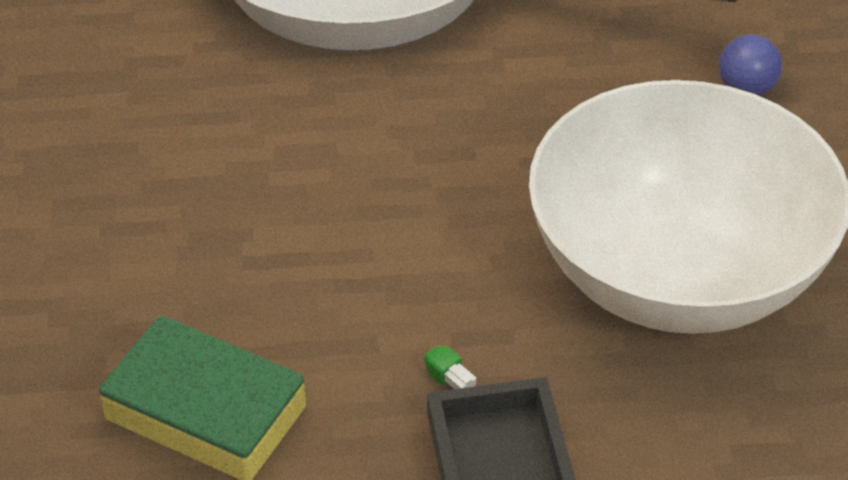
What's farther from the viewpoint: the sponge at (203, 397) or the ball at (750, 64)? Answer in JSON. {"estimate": "ball"}
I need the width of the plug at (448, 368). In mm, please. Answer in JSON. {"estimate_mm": 20}
